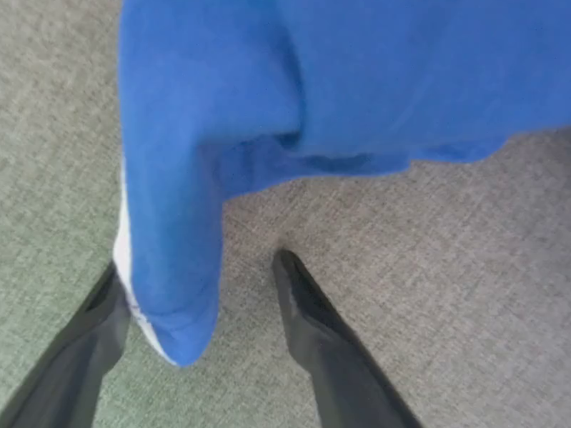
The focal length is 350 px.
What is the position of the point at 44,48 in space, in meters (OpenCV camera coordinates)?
(-0.067, -0.047, 0.087)

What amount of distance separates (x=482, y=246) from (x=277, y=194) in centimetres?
6.5

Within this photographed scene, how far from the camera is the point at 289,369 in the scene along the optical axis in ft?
0.365

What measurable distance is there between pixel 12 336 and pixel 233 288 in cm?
7.0

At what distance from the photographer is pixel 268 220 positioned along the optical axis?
0.103 metres

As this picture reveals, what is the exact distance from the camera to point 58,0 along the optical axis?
8.6cm

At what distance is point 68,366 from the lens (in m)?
0.060

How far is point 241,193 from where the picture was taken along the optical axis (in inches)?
3.77

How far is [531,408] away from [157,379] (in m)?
0.121

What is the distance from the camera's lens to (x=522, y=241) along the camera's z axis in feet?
0.394

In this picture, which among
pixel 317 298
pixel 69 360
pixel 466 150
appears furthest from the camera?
pixel 466 150

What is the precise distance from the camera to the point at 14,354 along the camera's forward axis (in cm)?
9.4

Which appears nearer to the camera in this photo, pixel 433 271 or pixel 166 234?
pixel 166 234

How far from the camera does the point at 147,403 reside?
10.4 cm

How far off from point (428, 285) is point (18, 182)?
126 mm

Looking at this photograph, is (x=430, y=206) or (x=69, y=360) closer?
(x=69, y=360)

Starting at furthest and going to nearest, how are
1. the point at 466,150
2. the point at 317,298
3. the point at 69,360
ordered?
1. the point at 466,150
2. the point at 317,298
3. the point at 69,360

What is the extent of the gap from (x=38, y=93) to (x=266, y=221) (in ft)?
0.246

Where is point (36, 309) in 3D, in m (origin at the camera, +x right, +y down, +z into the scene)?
(-0.074, 0.029, 0.095)

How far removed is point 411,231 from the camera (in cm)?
11.3

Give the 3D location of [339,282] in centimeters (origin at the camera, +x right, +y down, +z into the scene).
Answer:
(1.6, 2.1, 11.0)

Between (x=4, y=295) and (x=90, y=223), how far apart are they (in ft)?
0.115

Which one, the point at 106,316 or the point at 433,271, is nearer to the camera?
the point at 106,316
